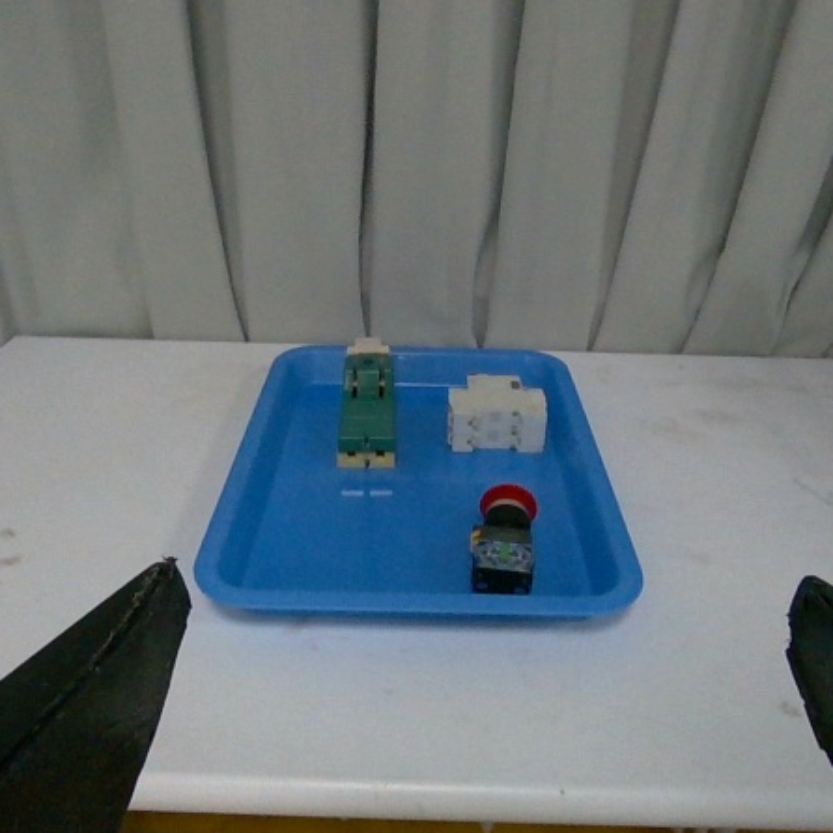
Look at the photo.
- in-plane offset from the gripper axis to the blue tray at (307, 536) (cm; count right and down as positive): -7.7, 25.7
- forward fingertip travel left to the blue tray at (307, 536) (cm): 31.9
